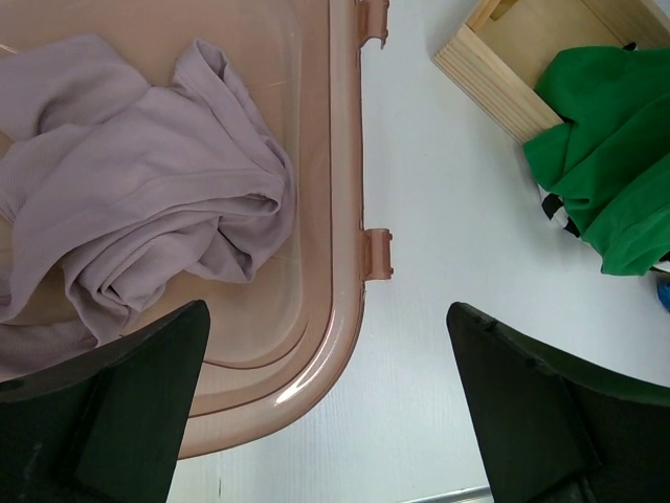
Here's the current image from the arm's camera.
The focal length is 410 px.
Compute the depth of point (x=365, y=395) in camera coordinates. approx. 15.6 in
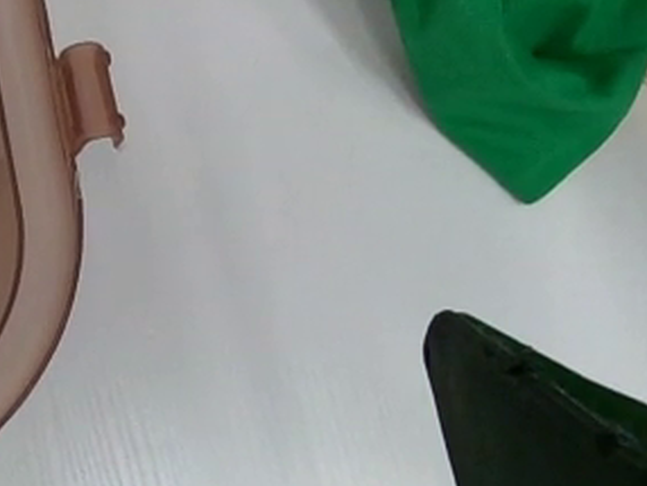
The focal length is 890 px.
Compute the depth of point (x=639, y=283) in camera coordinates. approx. 21.0 in
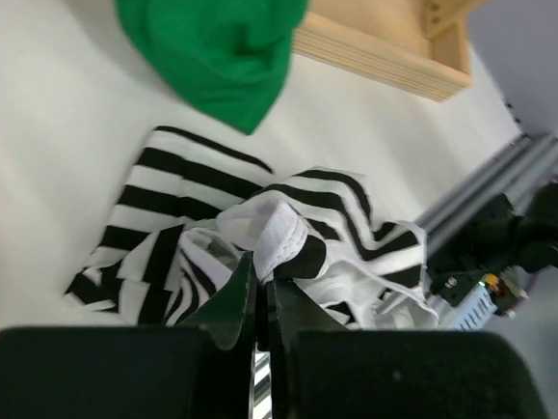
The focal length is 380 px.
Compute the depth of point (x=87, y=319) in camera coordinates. approx. 12.1 in
